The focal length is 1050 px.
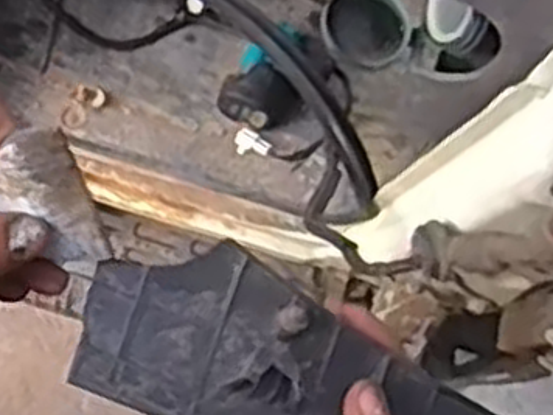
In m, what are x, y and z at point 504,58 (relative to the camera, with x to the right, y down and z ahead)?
(0.123, -0.082, 0.608)

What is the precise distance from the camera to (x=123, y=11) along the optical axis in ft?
2.998

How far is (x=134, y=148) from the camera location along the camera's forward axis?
89.6cm

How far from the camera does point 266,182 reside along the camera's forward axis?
909 mm

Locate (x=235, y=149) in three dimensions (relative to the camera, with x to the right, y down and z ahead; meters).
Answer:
(-0.037, -0.049, 0.908)

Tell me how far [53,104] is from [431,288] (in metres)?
0.349

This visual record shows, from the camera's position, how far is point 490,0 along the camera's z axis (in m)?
0.560

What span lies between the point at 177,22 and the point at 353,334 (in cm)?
53.8

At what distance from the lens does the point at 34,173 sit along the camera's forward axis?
369 millimetres

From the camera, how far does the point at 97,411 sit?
1454 millimetres

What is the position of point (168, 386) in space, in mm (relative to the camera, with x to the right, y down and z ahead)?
(-43, 70, 412)

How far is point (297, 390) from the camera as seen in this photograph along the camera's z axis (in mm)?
419

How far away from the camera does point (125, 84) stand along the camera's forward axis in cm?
90.4

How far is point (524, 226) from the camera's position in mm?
651

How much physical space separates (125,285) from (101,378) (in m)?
0.038
